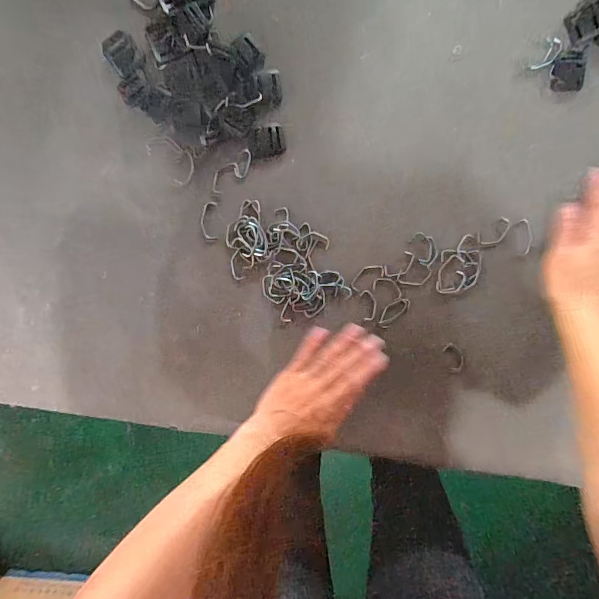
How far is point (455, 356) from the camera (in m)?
0.42
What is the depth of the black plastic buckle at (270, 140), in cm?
38.6
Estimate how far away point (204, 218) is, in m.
0.40
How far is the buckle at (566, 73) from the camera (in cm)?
38.0
